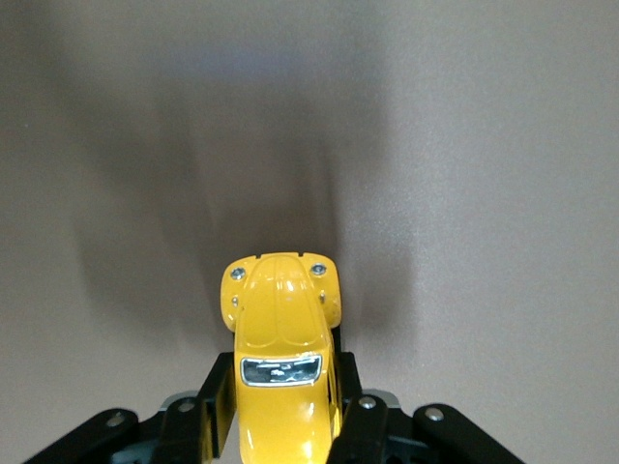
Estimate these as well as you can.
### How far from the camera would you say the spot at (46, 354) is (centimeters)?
16.9 centimeters.

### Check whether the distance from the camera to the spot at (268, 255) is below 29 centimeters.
Yes.

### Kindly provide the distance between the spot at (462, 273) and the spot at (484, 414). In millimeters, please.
70 millimeters.

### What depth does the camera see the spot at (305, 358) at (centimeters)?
12.5 centimeters.

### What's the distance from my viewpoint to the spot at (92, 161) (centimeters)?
15.0 centimeters.

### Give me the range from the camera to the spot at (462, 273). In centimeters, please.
15.8 centimeters.

